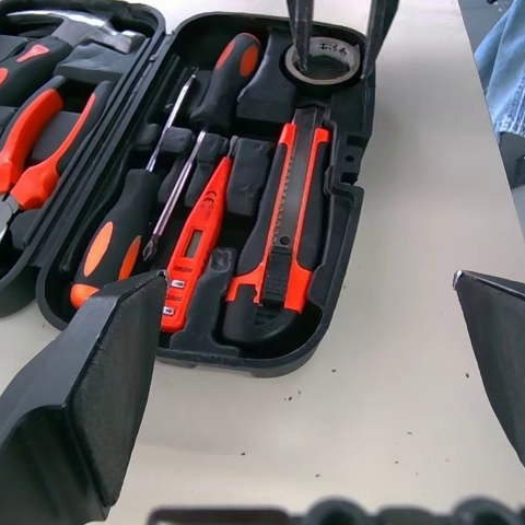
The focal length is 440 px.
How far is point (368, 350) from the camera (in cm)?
21.2
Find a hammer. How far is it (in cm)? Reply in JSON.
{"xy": [71, 23], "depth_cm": 31.2}
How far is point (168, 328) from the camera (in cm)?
19.6
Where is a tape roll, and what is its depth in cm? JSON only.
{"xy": [325, 62], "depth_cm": 29.2}
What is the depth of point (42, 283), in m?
0.201
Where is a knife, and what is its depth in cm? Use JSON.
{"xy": [290, 208], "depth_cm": 22.6}
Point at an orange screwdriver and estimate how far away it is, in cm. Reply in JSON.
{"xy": [199, 238], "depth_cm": 22.2}
